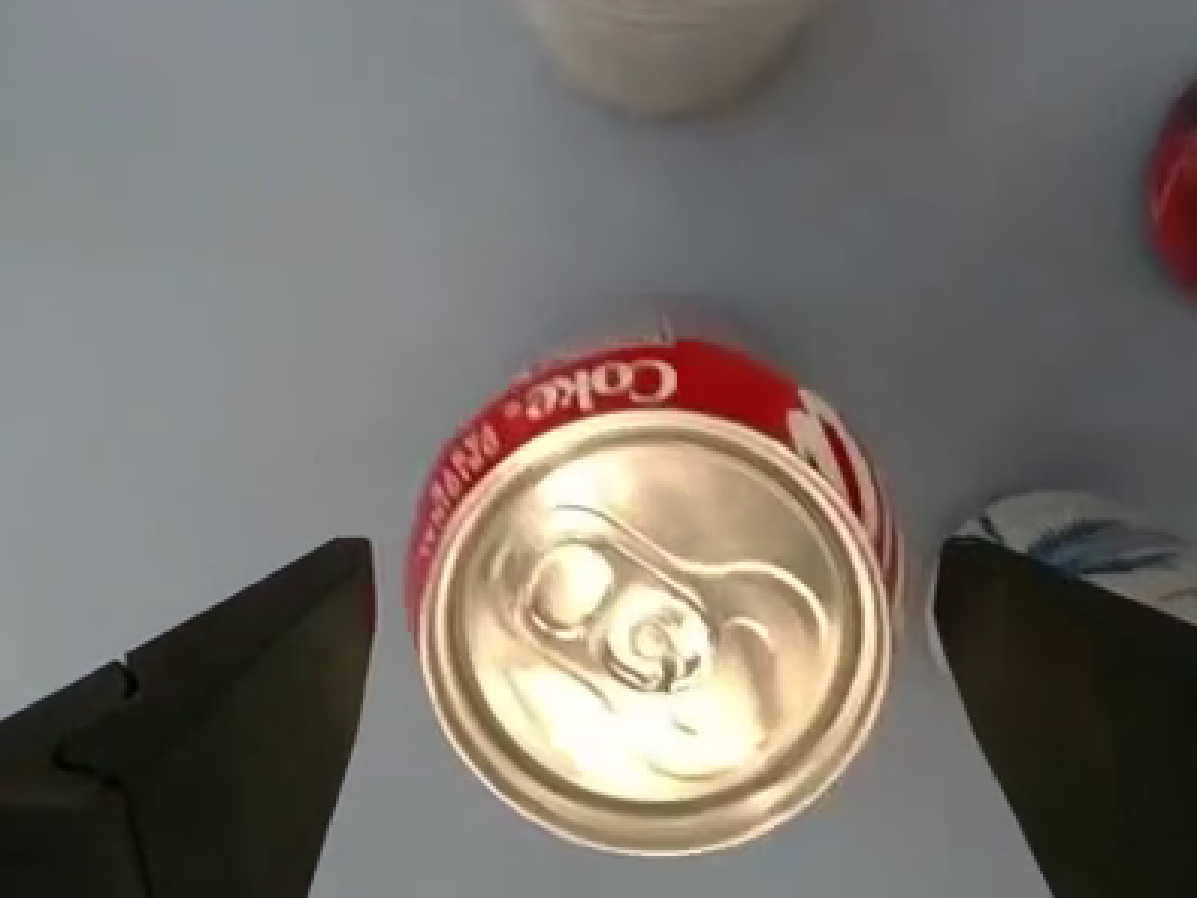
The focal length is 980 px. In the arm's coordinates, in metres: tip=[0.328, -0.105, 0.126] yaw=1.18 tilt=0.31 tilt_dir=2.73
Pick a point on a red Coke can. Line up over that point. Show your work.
Red Coke can: pixel (648, 627)
Spot straight below the gripper: (655, 582)
Offset right in the image ≈ -0.002 m
Offset up in the image ≈ -0.004 m
Image right, in the arm's axes = (cos(yaw), sin(yaw)) = (cos(1.18), sin(1.18)) = (0.381, 0.925)
Image up, in the arm's axes = (-sin(yaw), cos(yaw)) = (-0.925, 0.381)
Move = offset right · image right + offset up · image up = -0.002 · (0.381, 0.925) + (-0.004) · (-0.925, 0.381) = (0.003, -0.003) m
New position = tip + move = (0.328, -0.105) + (0.003, -0.003) = (0.331, -0.108) m
Distance to move = √(0.003² + (-0.003)²) = 0.004 m
Lined up already (within 0.02 m)? 0.004 < 0.02, so yes
